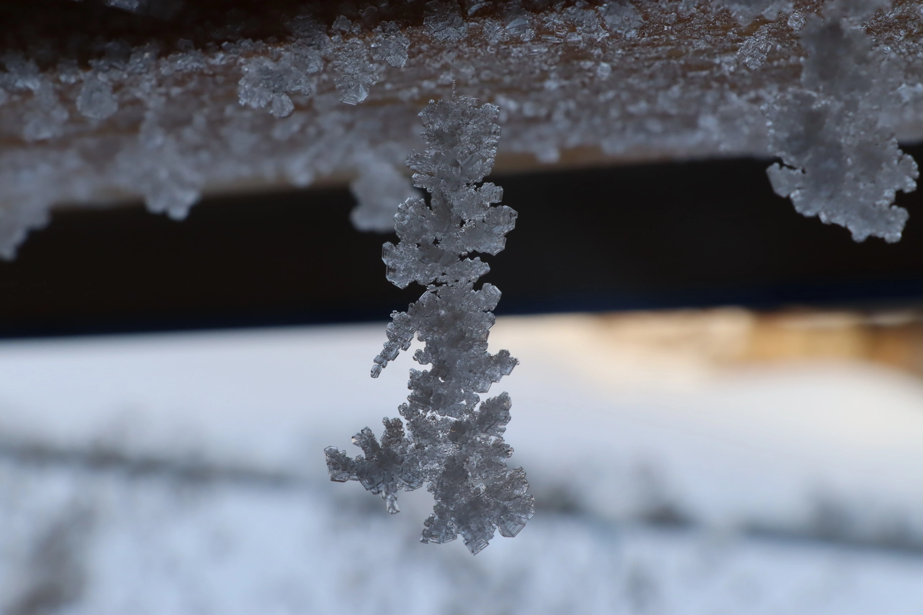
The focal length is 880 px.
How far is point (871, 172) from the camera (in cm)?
5.8
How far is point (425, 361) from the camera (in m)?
0.061
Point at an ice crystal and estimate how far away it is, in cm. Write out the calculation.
Location: (451, 344)
Endpoints: (444, 539), (451, 101)
Size in pixels = √((451 - 444)² + (539 - 101)²) = 438 px
True size ≈ 3.0 cm
Distance from the camera = focal length × true size / size in pixels = 880 × 3.0 / 438 = 6.0 cm
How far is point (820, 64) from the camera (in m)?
0.056
